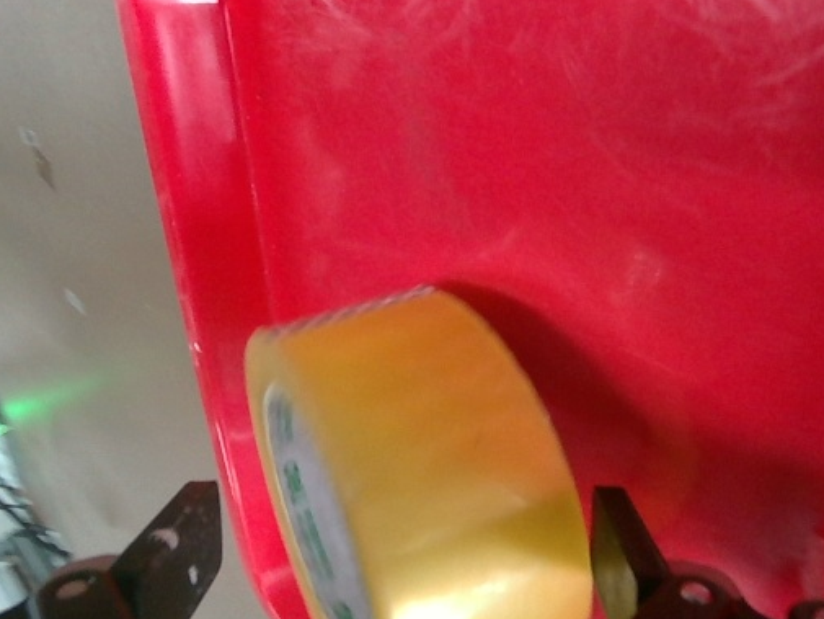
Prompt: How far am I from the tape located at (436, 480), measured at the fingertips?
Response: 3 centimeters.

